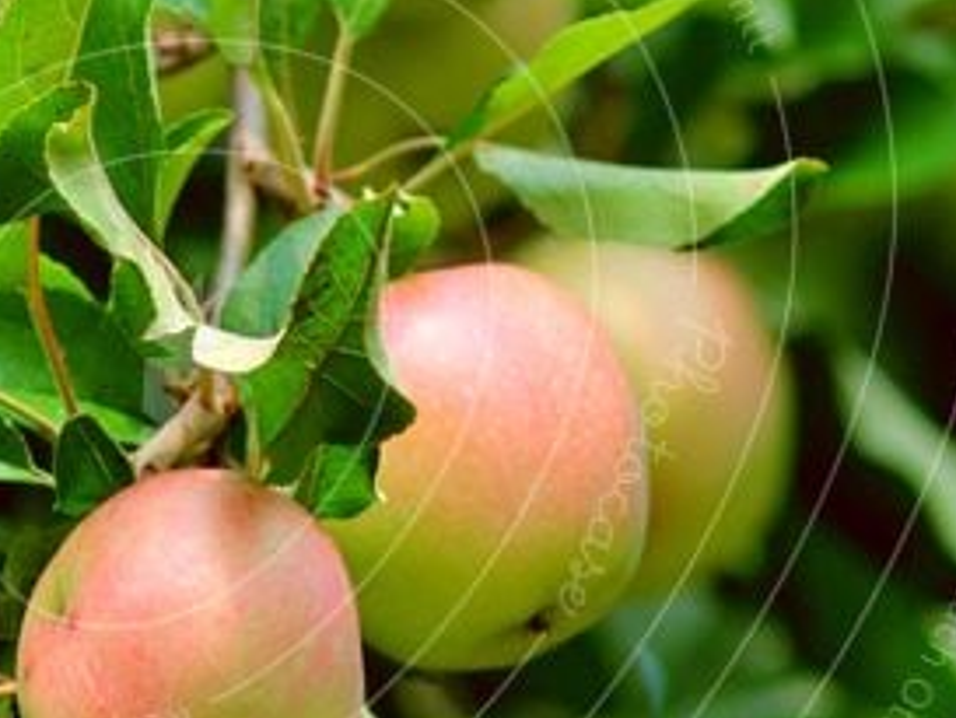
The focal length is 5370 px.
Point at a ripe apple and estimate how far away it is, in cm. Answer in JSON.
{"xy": [190, 663], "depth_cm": 80.2}
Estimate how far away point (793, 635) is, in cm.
113.8
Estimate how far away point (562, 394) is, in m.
0.879
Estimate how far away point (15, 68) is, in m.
0.821
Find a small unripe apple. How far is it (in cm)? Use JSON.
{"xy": [499, 474], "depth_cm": 86.9}
